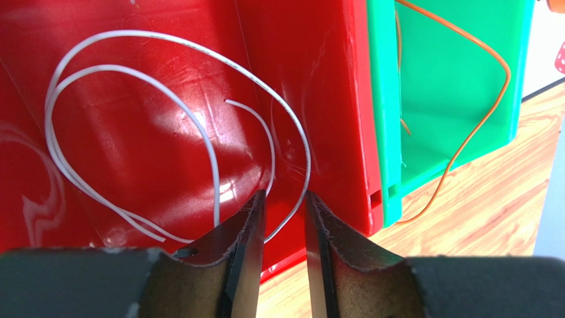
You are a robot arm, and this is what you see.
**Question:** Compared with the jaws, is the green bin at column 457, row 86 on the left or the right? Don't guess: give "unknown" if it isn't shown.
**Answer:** right

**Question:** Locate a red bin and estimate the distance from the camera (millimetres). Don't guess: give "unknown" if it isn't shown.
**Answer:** column 318, row 99, 118 mm

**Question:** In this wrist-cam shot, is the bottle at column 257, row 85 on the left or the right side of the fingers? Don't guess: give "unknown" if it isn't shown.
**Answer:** unknown

